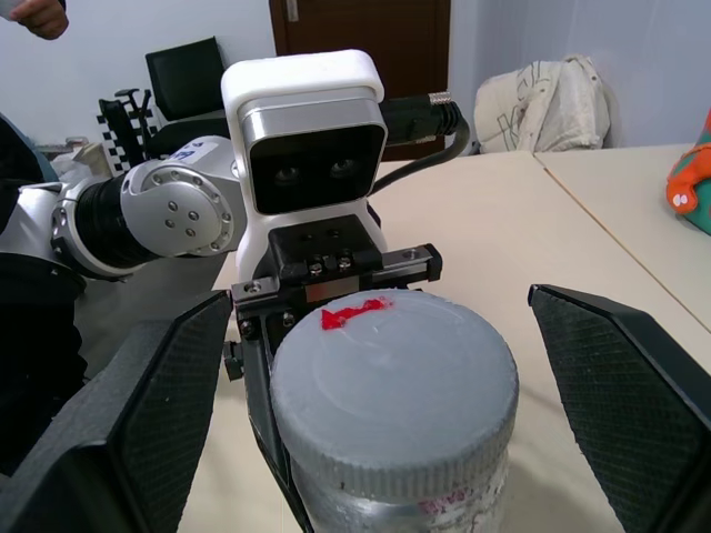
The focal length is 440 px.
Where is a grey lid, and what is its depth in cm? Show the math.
Position in the image: (396, 402)
Edge pixels: (272, 394), (517, 394)
Span in pixels = 517 - 272 = 245 px
Real span ≈ 4.6 cm
Distance = focal length * real span / span in pixels = 440 * 4.6 / 245 = 8.3 cm
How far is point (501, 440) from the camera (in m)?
0.077
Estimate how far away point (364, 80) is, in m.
0.129
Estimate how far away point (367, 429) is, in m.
0.074
